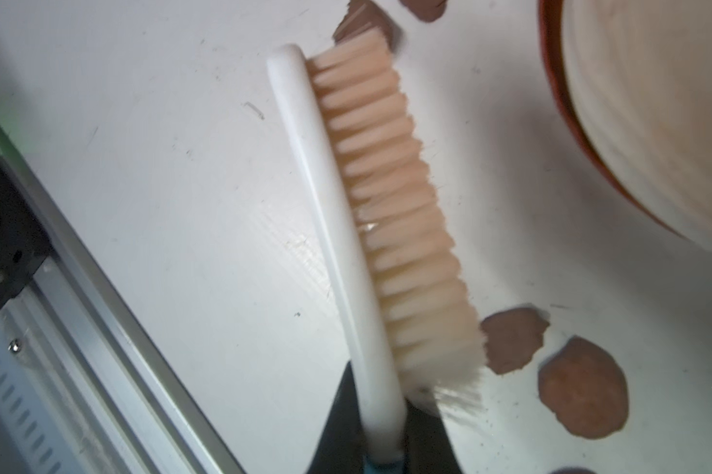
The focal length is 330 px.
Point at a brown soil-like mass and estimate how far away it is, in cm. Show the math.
Location: (582, 379)
Edges: (558, 420), (616, 363)
Size in the image = sqrt((616 - 558)^2 + (420 - 363)^2) = 81 px
Actual size ≈ 3.9 cm
Depth = focal length * actual size / size in the image = 330 * 3.9 / 81 = 15.9 cm
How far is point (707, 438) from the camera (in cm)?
15.3
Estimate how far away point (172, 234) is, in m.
0.22
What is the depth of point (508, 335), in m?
0.17
